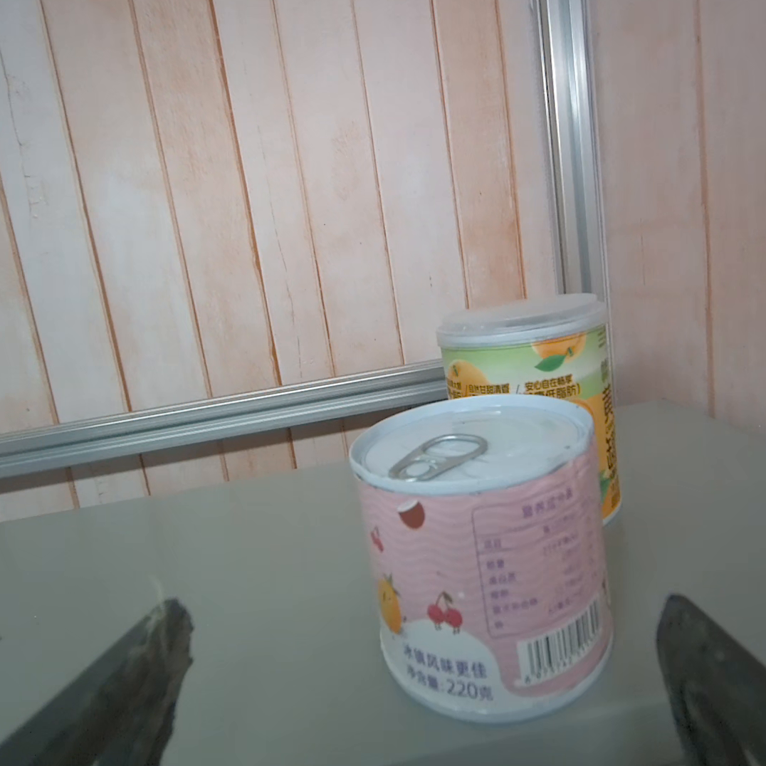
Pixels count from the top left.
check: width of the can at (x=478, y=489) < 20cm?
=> Yes
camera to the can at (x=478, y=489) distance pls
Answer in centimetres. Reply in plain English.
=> Roughly 11.4cm from the viewpoint.
